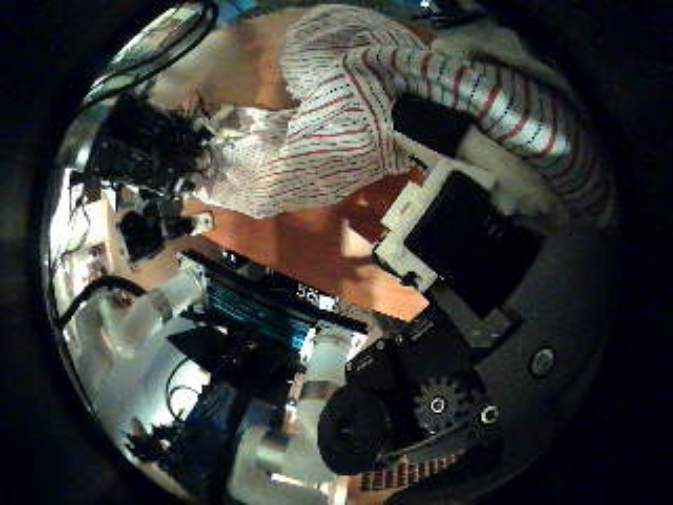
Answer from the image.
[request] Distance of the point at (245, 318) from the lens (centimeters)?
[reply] 40.1 centimeters
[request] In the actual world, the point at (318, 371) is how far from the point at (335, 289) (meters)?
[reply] 0.189 meters
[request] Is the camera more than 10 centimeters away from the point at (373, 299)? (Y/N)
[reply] Y
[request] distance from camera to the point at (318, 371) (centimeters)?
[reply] 27.9 centimeters
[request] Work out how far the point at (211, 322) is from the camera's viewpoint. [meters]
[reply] 0.420 meters
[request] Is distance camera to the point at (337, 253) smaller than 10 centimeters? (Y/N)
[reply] N
